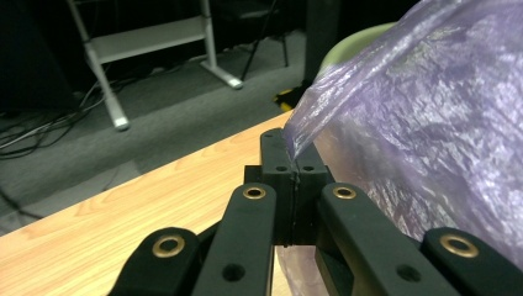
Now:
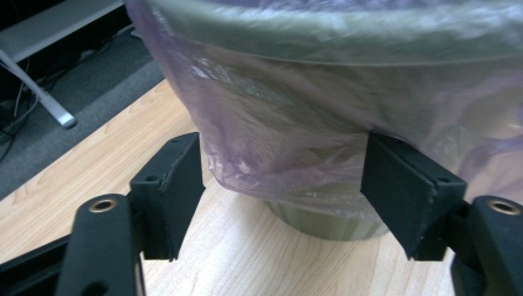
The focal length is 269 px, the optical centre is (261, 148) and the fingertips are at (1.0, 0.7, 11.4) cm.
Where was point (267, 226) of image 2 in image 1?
out of view
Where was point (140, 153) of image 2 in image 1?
[205, 202]
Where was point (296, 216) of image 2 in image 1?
out of view
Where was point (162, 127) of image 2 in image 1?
[230, 182]
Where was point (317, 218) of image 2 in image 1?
out of view
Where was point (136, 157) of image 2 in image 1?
[201, 205]
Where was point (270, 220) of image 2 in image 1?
out of view
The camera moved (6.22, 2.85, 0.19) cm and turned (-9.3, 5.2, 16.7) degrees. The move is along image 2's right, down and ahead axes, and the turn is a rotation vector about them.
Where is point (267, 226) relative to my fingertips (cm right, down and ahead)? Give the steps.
Same point in image 1: out of view, so can't triangulate
Estimated depth ≈ 24.0 cm
Right of the camera = (x − centre x) × depth / focal length = (267 − 261) × 24.0 / 269 = 0.5 cm
Down from the camera = (y − centre y) × depth / focal length = (226 − 148) × 24.0 / 269 = 7.0 cm
From the fingertips = (right, down, depth) − fingertips = (0.5, 7.0, 24.0) − (1.0, 0.7, 11.4) = (-0.5, 6.3, 12.6) cm
Is that point where the fingertips would close? no
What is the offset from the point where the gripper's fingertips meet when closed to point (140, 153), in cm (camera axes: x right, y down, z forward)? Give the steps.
Same point in image 1: (205, 202)
Lens distortion: small
With the camera's turn undone = (205, 202) rotated by (9.3, -5.2, -16.7) degrees = (193, 176)
Shift in x = 193 − 140 = 53 px
Pixels from centre = 193 − 261 = -68 px
Depth = (focal length × move right − pixels from centre × move ahead) / shift = (269 × 6.22 − (-68) × 0.19) / 53 = (1673.18 − (-12.92)) / 53 = 1686.1 / 53 = 31.8 cm
Right of the camera = (x − centre x) × depth / focal length = (140 − 261) × 31.8 / 269 = -14.3 cm
Down from the camera = (y − centre y) × depth / focal length = (153 − 148) × 31.8 / 269 = 0.6 cm
From the fingertips = (right, down, depth) − fingertips = (-14.3, 0.6, 31.8) − (1.0, 0.7, 11.4) = (-15.3, -0.1, 20.4) cm
Is that point where the fingertips would close? no
